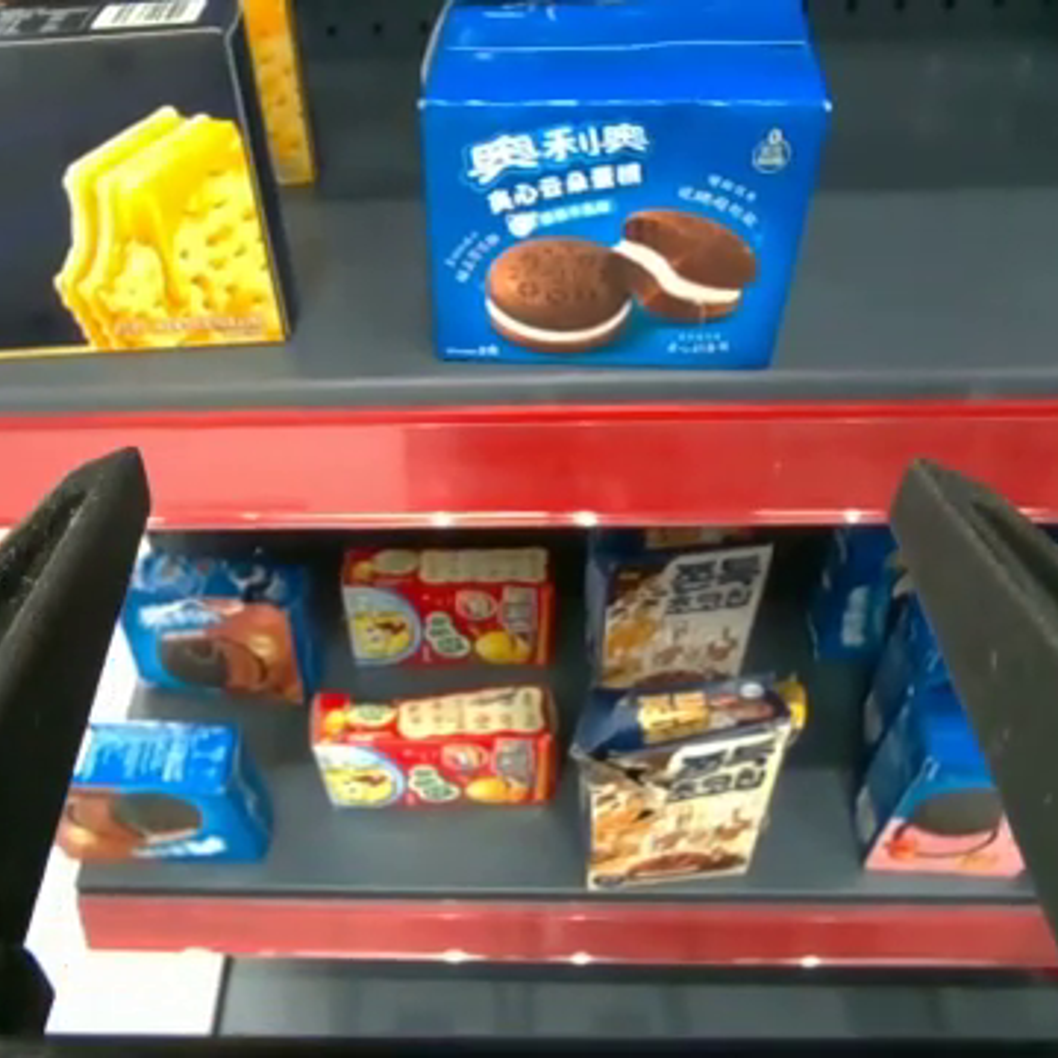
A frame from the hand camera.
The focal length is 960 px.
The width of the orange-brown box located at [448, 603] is 147mm.
